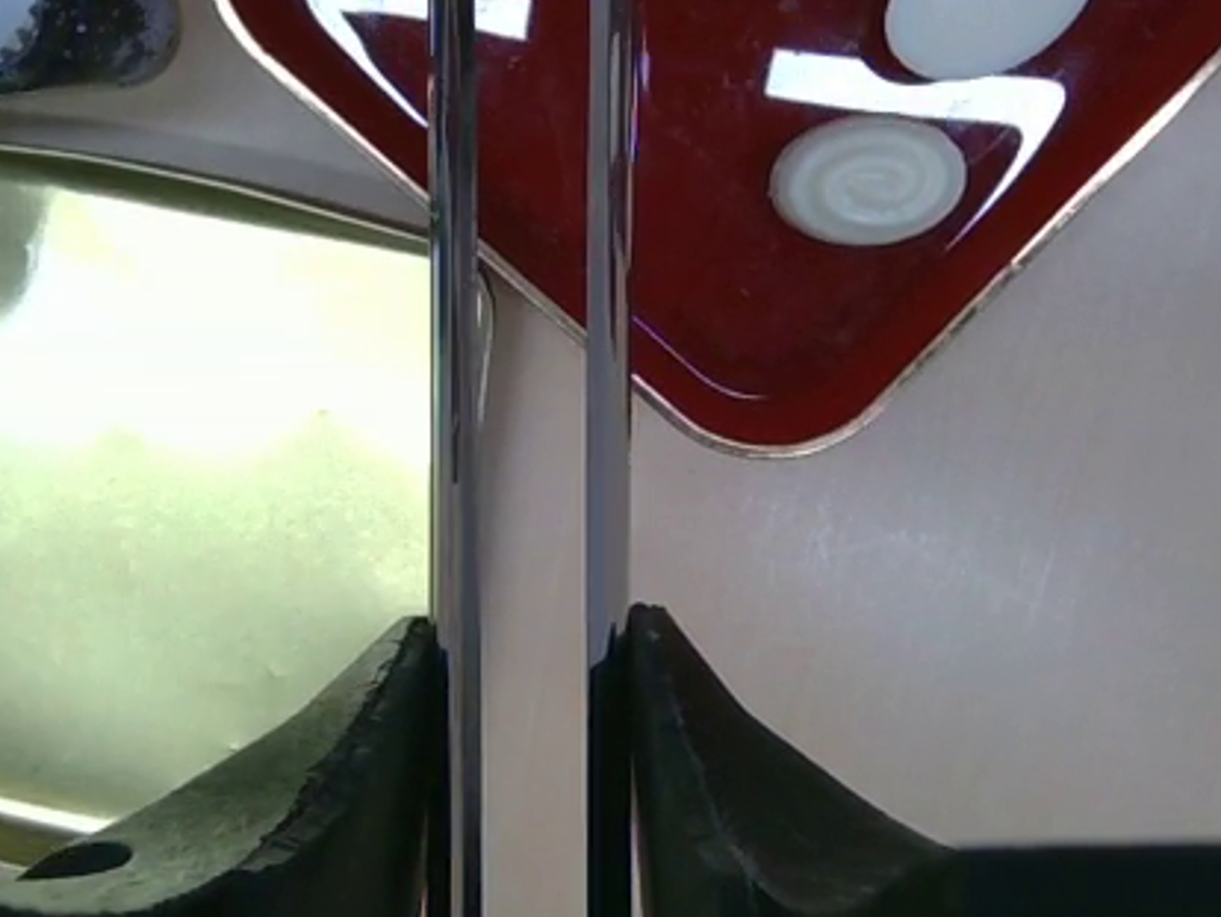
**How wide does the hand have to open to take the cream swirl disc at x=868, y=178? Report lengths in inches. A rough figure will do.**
1 in

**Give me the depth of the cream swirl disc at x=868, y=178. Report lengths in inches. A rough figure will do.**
9 in

